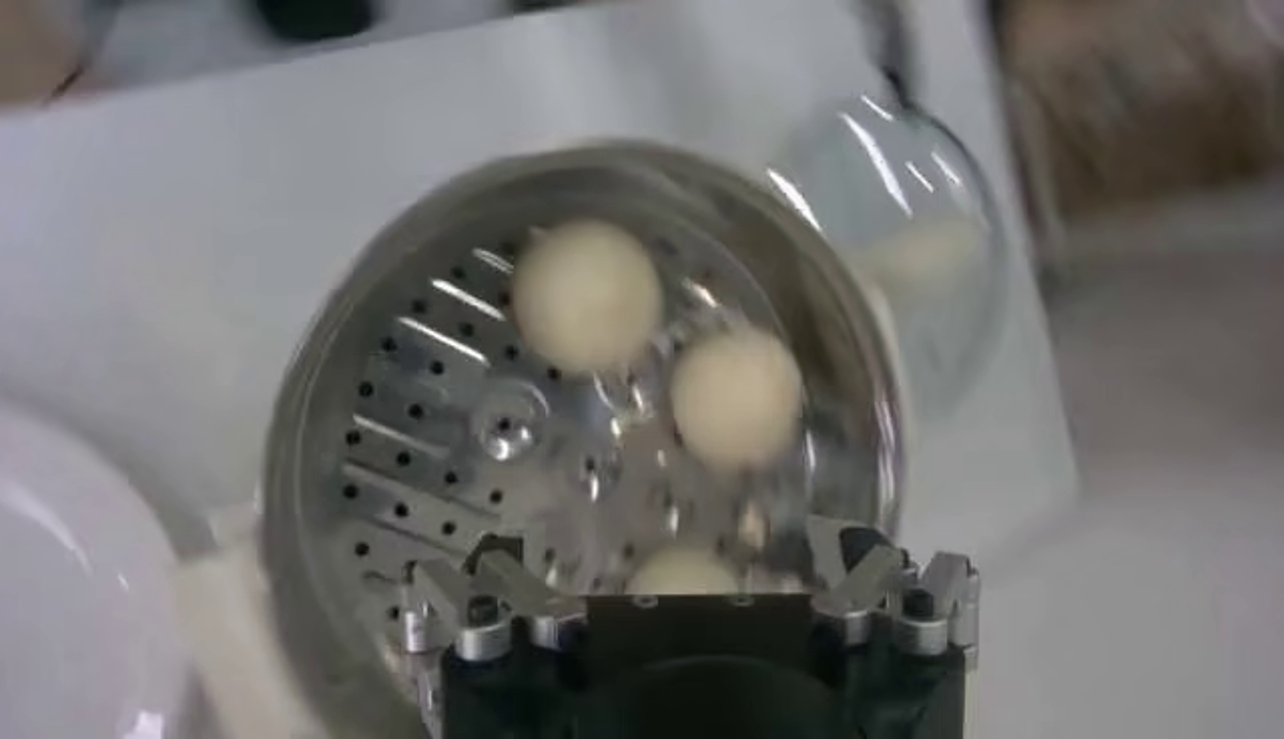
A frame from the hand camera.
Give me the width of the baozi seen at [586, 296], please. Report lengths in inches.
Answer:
2.9 inches
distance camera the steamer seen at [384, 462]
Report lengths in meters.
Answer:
0.312 meters
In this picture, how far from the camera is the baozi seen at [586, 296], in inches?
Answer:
12.0 inches
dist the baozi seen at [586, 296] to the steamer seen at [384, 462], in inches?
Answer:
4.9 inches
